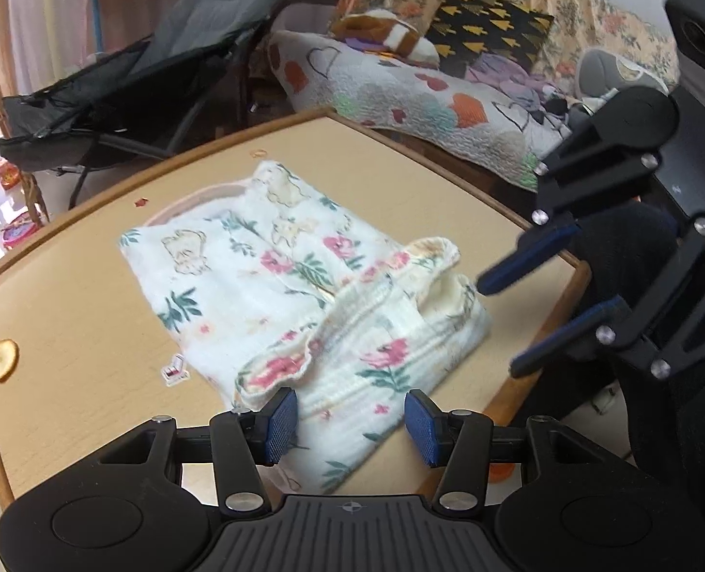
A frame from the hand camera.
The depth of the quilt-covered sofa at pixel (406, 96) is 85 cm.
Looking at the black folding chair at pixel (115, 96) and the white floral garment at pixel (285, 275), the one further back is the black folding chair.
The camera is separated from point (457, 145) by 86 cm.
